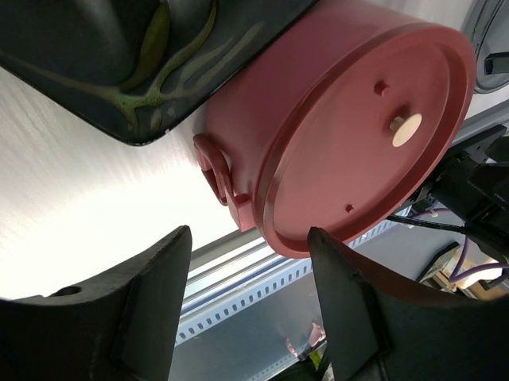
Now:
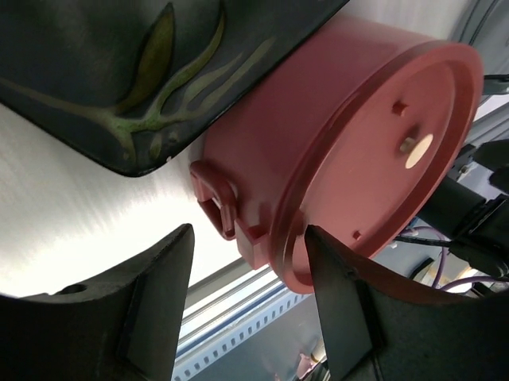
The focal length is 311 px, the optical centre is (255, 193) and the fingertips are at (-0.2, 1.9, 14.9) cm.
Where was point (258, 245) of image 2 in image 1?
[242, 209]
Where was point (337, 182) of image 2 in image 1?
[320, 156]
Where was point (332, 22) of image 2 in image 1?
[322, 4]
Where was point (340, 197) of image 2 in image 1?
[326, 170]
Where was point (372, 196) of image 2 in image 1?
[363, 172]
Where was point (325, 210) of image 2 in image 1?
[311, 183]
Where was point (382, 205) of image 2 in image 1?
[376, 182]
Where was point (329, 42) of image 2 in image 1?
[319, 22]
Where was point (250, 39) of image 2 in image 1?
[241, 23]
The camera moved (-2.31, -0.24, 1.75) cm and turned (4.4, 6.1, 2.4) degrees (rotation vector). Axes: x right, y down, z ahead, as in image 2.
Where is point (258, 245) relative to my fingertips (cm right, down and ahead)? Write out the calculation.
Match in image 1: (242, 209)
Lens distortion: small
With the camera's turn undone = (242, 209) rotated by (-4.4, -6.1, -2.4) degrees = (210, 235)
Disparity in x = 210 - 258 = -48 px
Pixels from centre = 210 - 255 = -45 px
Depth = (focal length * move right - pixels from centre * move ahead) / disparity = (311 * (-2.31) - (-45) * 1.75) / (-48) = (-718.41 - (-78.75)) / (-48) = -639.66 / (-48) = 13.3 cm
Right of the camera = (x - centre x) * depth / focal length = (258 - 255) * 13.3 / 311 = 0.1 cm
Down from the camera = (y - centre y) * depth / focal length = (245 - 193) * 13.3 / 311 = 2.2 cm
From the fingertips = (right, down, depth) - fingertips = (0.1, 2.2, 13.3) - (-0.2, 1.9, 14.9) = (0.3, 0.3, -1.6) cm
Between the fingers? maybe
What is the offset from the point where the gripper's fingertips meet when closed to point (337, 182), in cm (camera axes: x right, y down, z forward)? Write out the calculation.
Match in image 1: (320, 156)
Lens distortion: small
With the camera's turn undone = (320, 156) rotated by (-4.4, -6.1, -2.4) degrees = (285, 179)
Disparity in x = 285 - 337 = -52 px
Pixels from centre = 285 - 255 = 30 px
Depth = (focal length * move right - pixels from centre * move ahead) / disparity = (311 * (-2.31) - 30 * 1.75) / (-52) = (-718.41 - 52.5) / (-52) = -770.91 / (-52) = 14.8 cm
Right of the camera = (x - centre x) * depth / focal length = (337 - 255) * 14.8 / 311 = 3.9 cm
Down from the camera = (y - centre y) * depth / focal length = (182 - 193) * 14.8 / 311 = -0.5 cm
From the fingertips = (right, down, depth) - fingertips = (3.9, -0.5, 14.8) - (-0.2, 1.9, 14.9) = (4.1, -2.4, -0.1) cm
Between the fingers? no
